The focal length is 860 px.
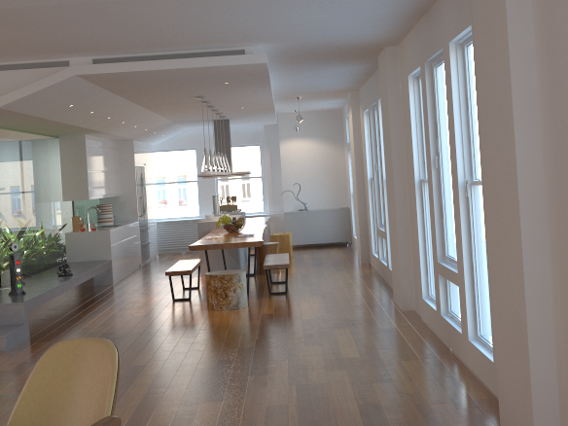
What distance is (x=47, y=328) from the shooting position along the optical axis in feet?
30.4

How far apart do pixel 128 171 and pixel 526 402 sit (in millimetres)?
11950

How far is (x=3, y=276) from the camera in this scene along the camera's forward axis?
10.1 m

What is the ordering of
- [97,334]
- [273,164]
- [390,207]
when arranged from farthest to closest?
1. [273,164]
2. [390,207]
3. [97,334]

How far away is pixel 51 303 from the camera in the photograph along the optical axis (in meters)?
10.6

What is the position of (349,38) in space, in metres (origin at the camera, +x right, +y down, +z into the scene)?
(0.62, -1.64, 8.02)

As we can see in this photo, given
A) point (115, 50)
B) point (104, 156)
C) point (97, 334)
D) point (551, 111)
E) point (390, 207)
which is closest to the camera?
point (551, 111)

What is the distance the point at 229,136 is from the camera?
1531 cm

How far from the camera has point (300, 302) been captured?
32.4 ft

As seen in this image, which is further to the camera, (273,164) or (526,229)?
(273,164)

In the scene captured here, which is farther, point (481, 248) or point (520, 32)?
point (481, 248)

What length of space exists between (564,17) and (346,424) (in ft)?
8.66

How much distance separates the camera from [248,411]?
547cm

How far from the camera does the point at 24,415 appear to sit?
4.08m

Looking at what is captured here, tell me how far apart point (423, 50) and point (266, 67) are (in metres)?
1.79

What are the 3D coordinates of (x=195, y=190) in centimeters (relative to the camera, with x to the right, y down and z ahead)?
(-187, -48, 1810)

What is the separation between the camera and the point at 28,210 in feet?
36.9

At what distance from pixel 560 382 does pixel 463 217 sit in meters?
2.21

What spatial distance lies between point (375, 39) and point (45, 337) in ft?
14.5

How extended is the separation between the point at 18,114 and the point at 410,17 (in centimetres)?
423

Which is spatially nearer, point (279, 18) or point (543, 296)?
point (543, 296)

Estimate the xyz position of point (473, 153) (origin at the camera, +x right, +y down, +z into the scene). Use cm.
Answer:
(134, -42, 609)

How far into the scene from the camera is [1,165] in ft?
33.6
